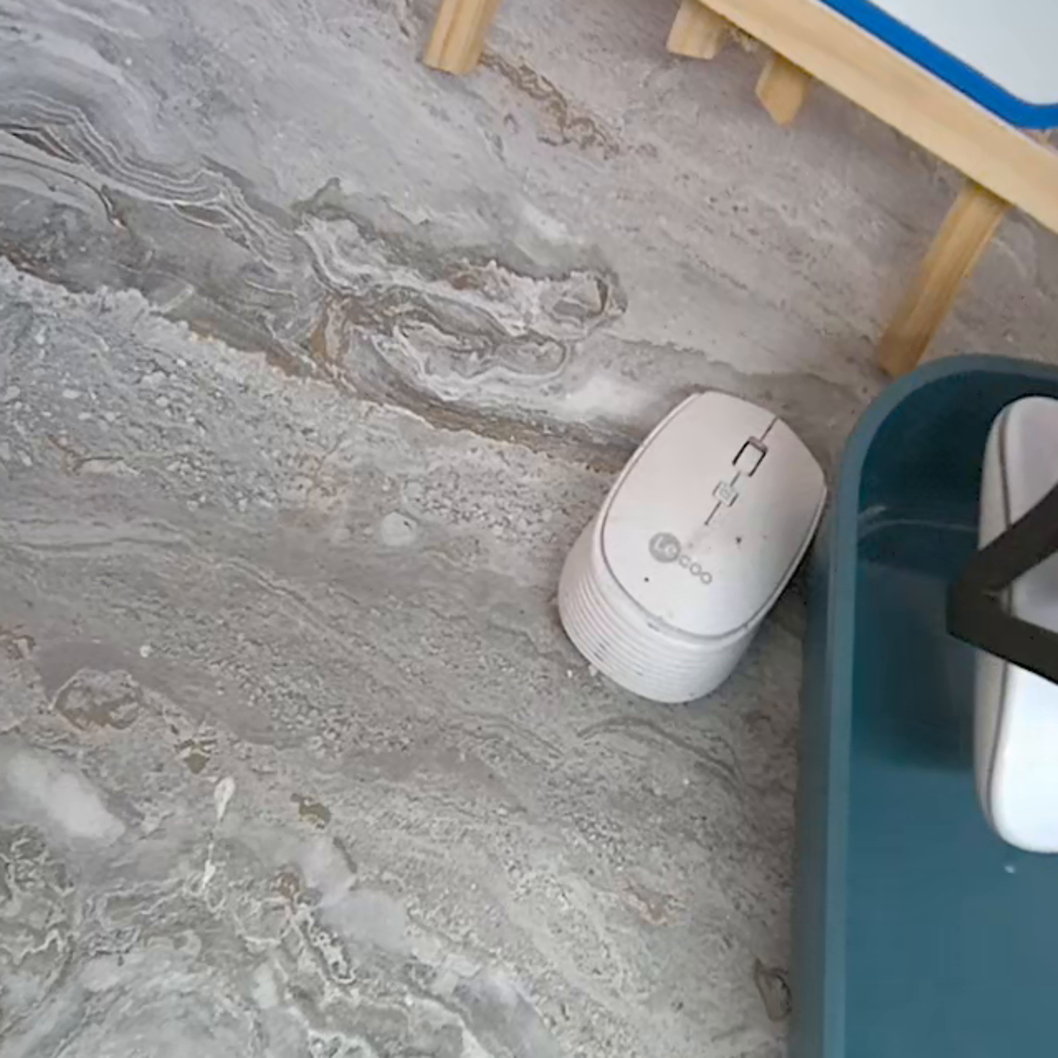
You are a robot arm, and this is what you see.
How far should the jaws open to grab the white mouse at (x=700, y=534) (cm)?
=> about 5.5 centimeters
